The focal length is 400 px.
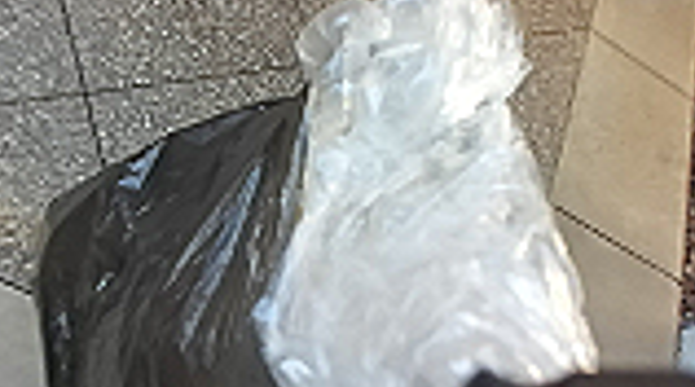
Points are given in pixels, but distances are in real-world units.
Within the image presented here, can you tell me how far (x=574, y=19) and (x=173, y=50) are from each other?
1.414 meters

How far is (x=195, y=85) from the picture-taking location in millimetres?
913

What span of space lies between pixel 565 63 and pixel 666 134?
488mm

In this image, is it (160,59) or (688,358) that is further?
(688,358)

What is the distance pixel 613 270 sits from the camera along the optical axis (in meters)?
1.201

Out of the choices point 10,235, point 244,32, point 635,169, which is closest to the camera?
point 10,235

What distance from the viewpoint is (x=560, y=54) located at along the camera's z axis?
140.6cm

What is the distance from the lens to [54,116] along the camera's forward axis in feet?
2.612

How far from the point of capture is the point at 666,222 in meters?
1.336

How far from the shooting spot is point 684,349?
1276 mm

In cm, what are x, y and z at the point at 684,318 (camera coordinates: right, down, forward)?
(110.9, 41.4, 130.0)

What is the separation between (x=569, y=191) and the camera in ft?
4.037

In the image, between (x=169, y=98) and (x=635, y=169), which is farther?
(x=635, y=169)

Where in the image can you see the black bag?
(164, 261)

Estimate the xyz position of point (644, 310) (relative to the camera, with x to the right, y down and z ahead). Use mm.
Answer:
(897, 353, 1194)

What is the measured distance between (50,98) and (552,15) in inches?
61.68

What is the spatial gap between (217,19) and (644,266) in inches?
56.67

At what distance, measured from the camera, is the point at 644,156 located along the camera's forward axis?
4.575ft
